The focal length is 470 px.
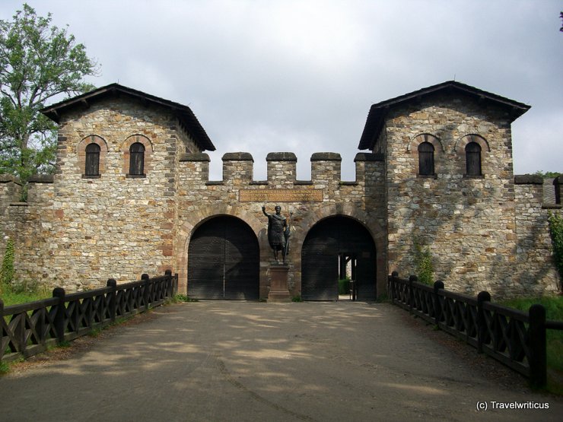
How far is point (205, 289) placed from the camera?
15.9 meters

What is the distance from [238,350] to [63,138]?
11288 mm

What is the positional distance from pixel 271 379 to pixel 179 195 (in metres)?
10.5

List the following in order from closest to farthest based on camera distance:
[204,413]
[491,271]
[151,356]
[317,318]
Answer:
[204,413] < [151,356] < [317,318] < [491,271]

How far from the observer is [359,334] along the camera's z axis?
9172 mm

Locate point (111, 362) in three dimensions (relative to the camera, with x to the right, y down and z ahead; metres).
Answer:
(-2.50, 2.23, 6.93)

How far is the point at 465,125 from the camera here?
49.4 feet

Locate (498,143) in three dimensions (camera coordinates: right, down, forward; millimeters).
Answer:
(6931, -2161, 15023)

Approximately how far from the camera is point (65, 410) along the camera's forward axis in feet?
16.2

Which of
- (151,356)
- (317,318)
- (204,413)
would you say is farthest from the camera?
(317,318)

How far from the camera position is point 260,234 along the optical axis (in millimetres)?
15328

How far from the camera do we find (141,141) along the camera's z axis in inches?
607

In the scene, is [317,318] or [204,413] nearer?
[204,413]

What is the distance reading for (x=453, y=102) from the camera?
49.7 feet

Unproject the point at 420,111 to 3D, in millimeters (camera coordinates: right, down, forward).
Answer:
(4456, -3198, 15109)

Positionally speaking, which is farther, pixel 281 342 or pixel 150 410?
pixel 281 342

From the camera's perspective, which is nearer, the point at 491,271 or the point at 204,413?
the point at 204,413

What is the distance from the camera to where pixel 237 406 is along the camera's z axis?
16.5ft

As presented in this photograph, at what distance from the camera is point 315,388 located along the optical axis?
5688 millimetres

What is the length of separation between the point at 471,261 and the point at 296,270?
5428mm

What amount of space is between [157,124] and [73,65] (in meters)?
13.0

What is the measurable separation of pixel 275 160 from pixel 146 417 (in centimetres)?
1150

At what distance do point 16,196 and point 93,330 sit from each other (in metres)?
9.08
